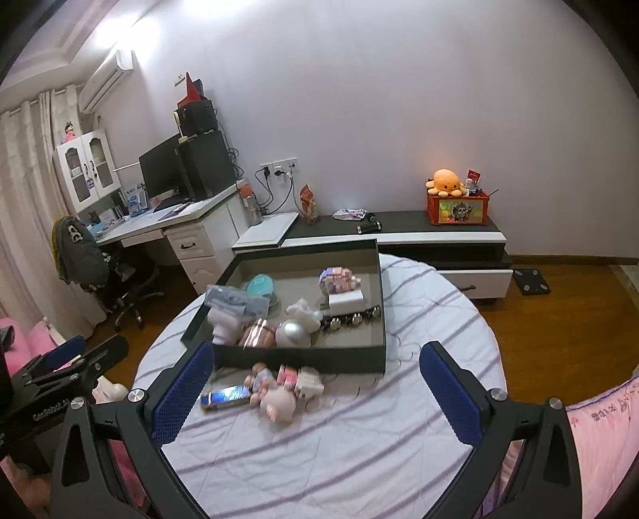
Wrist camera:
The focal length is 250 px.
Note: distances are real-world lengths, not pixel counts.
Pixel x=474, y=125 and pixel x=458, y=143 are 16 cm apart.
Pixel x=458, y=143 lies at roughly 104 cm from the camera.
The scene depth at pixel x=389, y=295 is 37 cm.
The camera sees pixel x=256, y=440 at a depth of 22 cm.
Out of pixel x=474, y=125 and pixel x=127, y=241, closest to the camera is pixel x=474, y=125.
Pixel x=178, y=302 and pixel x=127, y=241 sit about 66 cm from each other.
